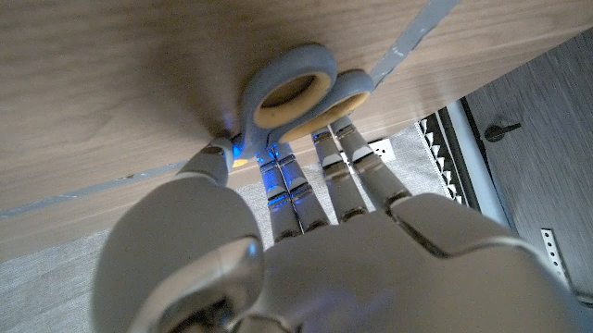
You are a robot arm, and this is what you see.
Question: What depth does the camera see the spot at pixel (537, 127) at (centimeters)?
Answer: 94.6 centimeters.

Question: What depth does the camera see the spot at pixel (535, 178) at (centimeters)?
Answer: 99.0 centimeters.

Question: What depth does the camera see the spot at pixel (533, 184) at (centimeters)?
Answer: 99.9 centimeters.

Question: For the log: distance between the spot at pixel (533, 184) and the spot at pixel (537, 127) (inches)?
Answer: 10.0 inches.

